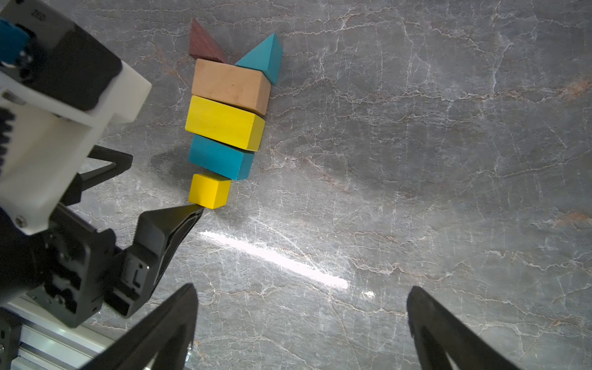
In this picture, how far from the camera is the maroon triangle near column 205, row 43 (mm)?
That's 180 millimeters.
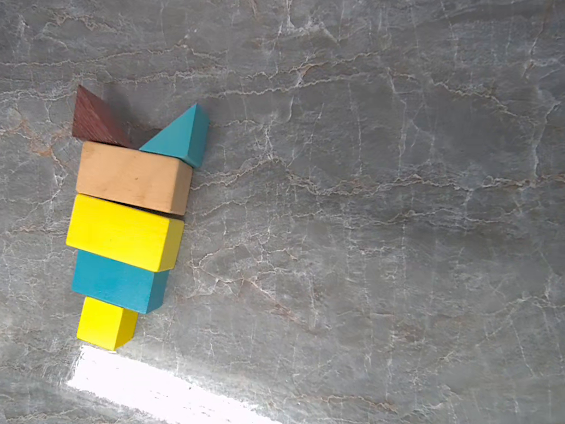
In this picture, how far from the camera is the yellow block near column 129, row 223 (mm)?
That's 202 millimeters.
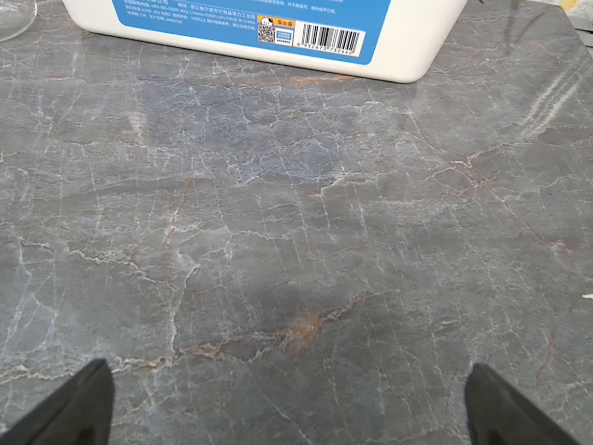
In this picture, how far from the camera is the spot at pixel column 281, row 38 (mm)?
That's 226 millimeters.
